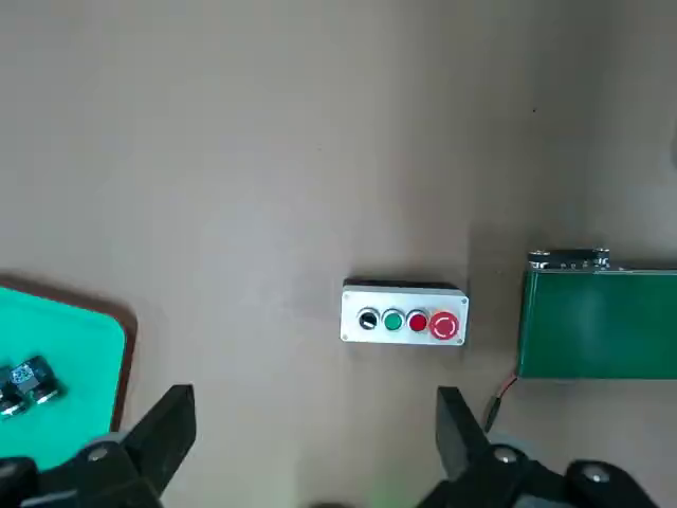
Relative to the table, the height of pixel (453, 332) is 8.2 centimeters.
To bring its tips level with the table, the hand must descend 45.2 centimeters.
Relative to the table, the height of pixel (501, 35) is 0.0 centimeters.
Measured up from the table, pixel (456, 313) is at 6.7 centimeters.
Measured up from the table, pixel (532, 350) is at 6.4 centimeters.
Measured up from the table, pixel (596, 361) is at 6.7 centimeters.
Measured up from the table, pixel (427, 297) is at 6.4 centimeters.
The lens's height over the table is 59.5 centimeters.
